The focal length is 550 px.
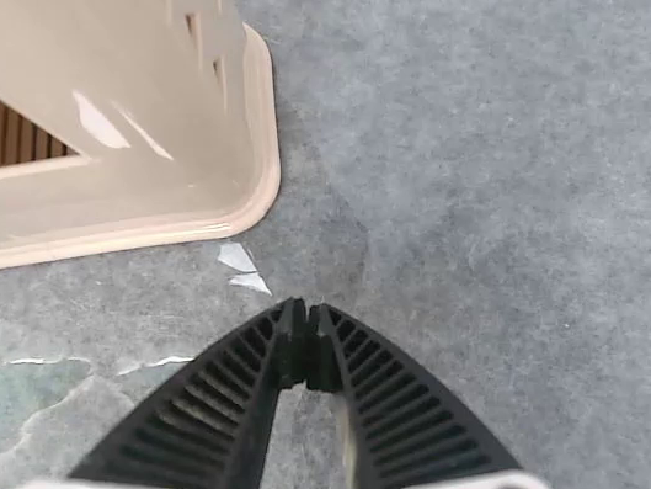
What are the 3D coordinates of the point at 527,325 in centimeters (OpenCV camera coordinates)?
(5.4, 2.2, 14.7)

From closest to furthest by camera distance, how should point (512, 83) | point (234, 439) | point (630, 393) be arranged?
1. point (234, 439)
2. point (630, 393)
3. point (512, 83)

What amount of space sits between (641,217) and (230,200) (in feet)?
0.373

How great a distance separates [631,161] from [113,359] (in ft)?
0.516

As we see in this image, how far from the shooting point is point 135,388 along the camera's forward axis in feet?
0.523

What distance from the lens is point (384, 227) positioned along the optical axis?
0.524ft

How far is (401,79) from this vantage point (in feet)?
0.561

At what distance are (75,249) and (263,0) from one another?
10.0cm

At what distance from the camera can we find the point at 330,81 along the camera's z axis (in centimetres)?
17.4

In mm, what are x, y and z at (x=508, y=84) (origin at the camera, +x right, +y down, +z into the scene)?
(56, -49, 165)

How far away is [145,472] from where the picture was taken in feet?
0.268

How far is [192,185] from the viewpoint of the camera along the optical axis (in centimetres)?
13.8

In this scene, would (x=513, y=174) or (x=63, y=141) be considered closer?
(x=63, y=141)

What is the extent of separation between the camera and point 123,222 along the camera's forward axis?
15.6cm

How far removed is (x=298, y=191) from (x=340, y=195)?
0.013 metres

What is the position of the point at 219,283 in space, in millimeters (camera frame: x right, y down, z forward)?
(-31, 11, 163)

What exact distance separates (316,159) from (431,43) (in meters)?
0.052

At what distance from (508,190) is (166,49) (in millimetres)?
102

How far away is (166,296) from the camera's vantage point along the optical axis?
164 mm

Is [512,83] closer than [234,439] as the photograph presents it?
No

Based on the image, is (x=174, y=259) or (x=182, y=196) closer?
(x=182, y=196)

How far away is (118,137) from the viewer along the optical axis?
10.8 centimetres

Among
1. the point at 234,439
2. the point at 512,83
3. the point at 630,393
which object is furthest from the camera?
the point at 512,83
